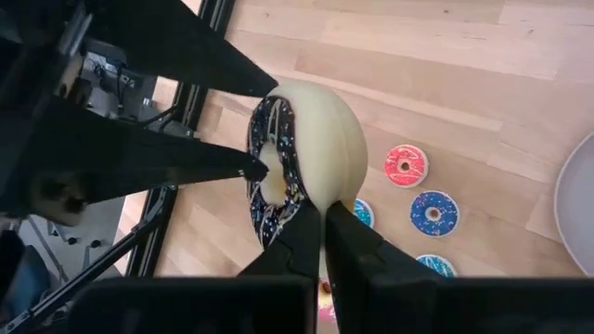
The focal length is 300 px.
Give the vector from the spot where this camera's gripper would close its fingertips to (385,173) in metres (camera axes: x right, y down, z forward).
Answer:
(0.097, -0.011, 0.249)

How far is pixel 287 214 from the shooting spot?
11.6 centimetres

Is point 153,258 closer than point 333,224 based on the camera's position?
No

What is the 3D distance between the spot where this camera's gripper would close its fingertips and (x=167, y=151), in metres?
0.064

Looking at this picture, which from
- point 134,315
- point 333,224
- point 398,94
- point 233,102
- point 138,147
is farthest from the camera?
point 233,102

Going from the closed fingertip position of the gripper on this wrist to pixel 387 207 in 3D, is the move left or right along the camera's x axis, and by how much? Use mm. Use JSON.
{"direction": "right", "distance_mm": 101}

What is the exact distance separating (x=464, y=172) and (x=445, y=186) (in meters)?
0.025

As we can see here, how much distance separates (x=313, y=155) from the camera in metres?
0.103

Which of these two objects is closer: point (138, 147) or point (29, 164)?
point (29, 164)

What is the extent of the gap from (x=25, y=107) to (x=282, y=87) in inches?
3.39

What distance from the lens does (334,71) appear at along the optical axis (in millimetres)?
426

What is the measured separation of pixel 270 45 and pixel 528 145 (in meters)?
0.388

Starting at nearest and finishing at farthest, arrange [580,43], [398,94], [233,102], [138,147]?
[138,147]
[580,43]
[398,94]
[233,102]

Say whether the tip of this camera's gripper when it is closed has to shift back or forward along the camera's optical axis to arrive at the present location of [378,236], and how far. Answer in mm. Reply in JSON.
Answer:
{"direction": "back", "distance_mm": 35}

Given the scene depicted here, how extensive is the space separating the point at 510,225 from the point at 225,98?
18.65 inches

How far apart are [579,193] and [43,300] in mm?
758

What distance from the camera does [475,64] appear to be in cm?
32.2

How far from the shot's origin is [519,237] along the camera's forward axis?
0.288m

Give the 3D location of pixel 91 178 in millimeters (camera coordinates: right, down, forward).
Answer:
(-78, 5, 114)

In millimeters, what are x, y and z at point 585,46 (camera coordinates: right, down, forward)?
(264, -109, 272)

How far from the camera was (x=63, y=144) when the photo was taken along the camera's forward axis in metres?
0.094

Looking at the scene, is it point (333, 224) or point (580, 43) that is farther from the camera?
point (580, 43)

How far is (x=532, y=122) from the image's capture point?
0.949ft

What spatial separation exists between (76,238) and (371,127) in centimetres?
369.8

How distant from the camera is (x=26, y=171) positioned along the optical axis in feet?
0.285

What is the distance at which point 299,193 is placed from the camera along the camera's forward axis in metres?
0.106

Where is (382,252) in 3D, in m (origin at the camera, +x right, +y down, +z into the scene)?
(0.019, 0.019, 0.066)
